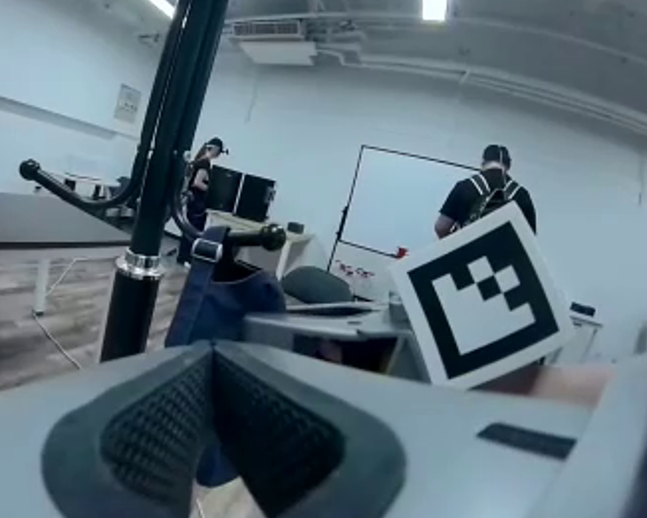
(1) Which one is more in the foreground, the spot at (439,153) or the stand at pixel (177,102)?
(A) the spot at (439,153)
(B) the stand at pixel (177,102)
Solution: B
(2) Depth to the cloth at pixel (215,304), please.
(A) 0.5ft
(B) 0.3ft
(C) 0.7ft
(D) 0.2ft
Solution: C
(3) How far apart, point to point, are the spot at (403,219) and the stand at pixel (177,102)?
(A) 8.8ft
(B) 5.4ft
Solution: A
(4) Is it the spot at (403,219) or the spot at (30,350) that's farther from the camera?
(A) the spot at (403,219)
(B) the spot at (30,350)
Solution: A
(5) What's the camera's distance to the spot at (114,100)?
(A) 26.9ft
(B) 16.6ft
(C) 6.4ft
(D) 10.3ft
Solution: D
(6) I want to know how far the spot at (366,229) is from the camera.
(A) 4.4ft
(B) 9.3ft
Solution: B
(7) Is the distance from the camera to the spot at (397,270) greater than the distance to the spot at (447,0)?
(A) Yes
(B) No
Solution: B
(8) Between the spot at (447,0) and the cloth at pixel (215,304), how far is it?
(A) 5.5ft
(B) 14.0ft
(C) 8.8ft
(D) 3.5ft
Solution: C
